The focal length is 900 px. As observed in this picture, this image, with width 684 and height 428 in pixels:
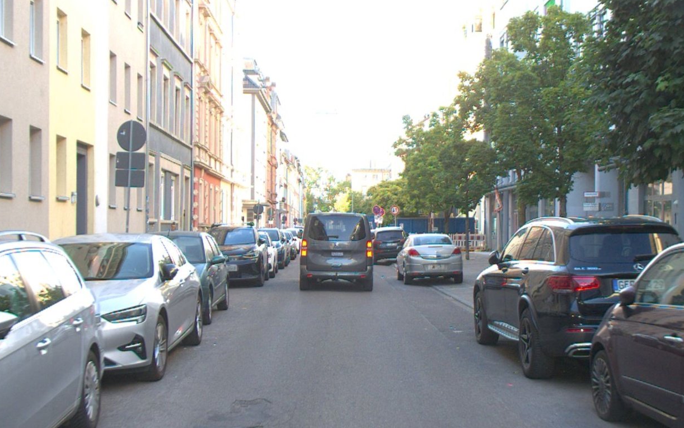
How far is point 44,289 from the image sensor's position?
19.8 feet

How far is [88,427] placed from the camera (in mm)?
6772

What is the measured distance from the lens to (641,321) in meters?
6.83

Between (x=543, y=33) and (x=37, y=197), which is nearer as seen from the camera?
(x=37, y=197)

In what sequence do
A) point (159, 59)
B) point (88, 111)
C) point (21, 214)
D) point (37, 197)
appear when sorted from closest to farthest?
point (21, 214), point (37, 197), point (88, 111), point (159, 59)

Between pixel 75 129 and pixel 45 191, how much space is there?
2700mm

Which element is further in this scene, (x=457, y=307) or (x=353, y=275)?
(x=353, y=275)

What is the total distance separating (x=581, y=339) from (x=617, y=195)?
28.8m

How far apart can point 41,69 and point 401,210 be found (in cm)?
5338

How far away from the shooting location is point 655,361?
6.41 m

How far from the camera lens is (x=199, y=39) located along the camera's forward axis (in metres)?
42.2

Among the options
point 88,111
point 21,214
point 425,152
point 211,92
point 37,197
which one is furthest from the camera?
point 425,152

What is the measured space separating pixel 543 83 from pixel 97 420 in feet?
66.3

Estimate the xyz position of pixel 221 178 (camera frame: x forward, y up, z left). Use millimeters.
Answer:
(51599, 1928, 6869)

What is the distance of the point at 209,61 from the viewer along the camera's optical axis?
156ft

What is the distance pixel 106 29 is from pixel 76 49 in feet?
9.68

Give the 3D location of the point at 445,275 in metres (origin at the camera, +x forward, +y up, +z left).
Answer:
(26.71, -1.74, -3.06)

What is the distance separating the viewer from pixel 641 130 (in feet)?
44.0

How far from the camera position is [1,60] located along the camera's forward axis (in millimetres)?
16857

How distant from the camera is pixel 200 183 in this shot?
42437mm

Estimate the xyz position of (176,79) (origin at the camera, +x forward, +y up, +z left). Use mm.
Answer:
(36434, 5116, 6660)

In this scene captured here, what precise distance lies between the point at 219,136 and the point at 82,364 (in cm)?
4584

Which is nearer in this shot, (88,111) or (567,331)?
(567,331)
